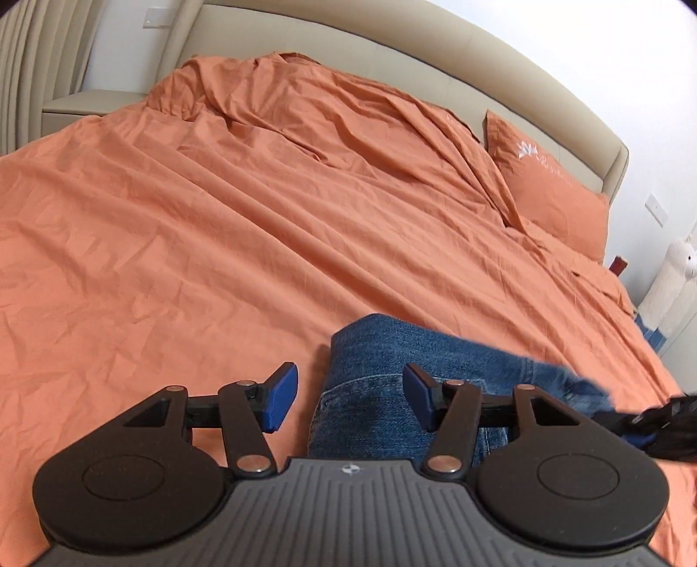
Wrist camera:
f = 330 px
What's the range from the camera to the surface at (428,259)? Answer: 0.431m.
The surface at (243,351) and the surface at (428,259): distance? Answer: 0.294m.
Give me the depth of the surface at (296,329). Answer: 0.250m.
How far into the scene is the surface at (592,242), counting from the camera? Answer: 0.907m.
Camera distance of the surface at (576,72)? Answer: 0.842m.
